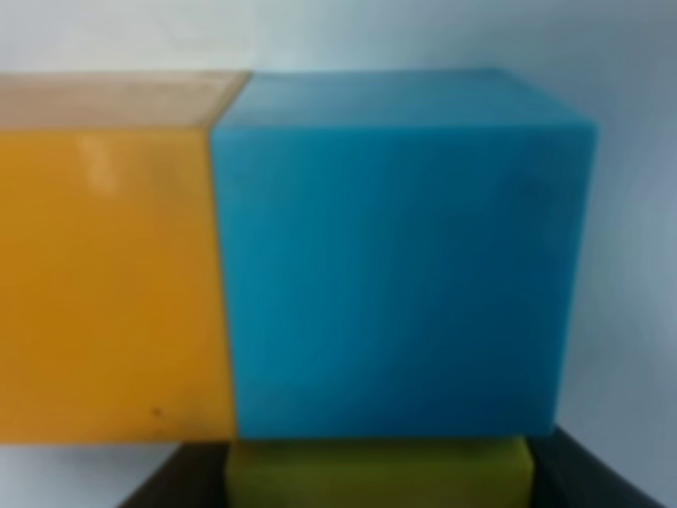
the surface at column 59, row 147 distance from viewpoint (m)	0.07
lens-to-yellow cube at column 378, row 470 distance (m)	0.09
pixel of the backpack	Not in this picture.
